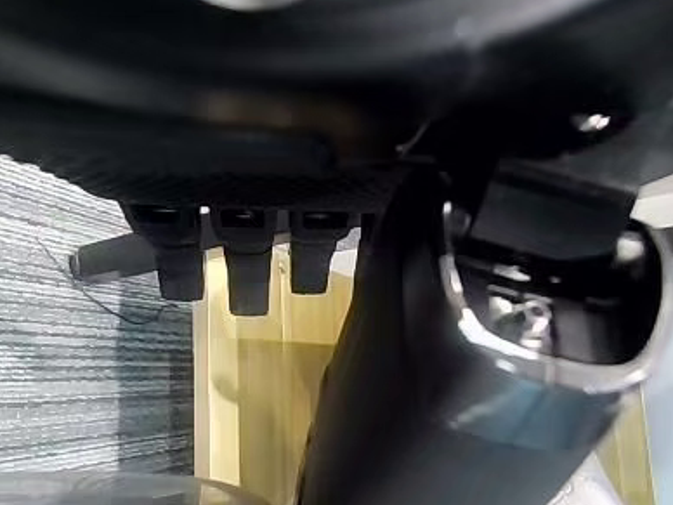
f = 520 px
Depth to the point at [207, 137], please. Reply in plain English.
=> The estimated depth of the point at [207, 137] from the camera is 2.5in.
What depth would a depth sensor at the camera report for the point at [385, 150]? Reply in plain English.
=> In camera coordinates, the point at [385, 150] has a depth of 2.8in.
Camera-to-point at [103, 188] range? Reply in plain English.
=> The photo places the point at [103, 188] at a depth of 3.2in.
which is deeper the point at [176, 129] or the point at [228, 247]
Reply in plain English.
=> Of the pair the point at [176, 129] and the point at [228, 247], the one farther out is the point at [228, 247].
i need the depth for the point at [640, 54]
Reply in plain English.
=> In camera coordinates, the point at [640, 54] has a depth of 2.2in.
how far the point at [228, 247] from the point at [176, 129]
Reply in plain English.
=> The point at [176, 129] lies at a distance from the point at [228, 247] of about 3.8in.
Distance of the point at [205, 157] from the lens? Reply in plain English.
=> The camera is separated from the point at [205, 157] by 2.8in.
